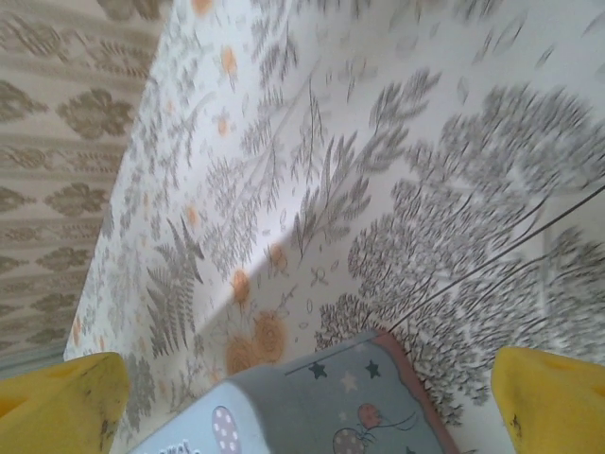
> Distance of the spot at <454, 325> from the lens? Measure in m.
0.136 m
> How far back is the spot at <132, 340> relative to the spot at <588, 164>, as seen by the camera? Measure in m.
0.303 m
> Camera-to-spot at <587, 162> range? Measure in m.
0.105 m
> Determine whether the spot at <508, 210> is positioned at a distance of less than 0.07 m from the camera.
no
> In three-dimensional space, how far apart are the spot at <588, 164> and the spot at <454, 325>? Measure in m.
0.068 m
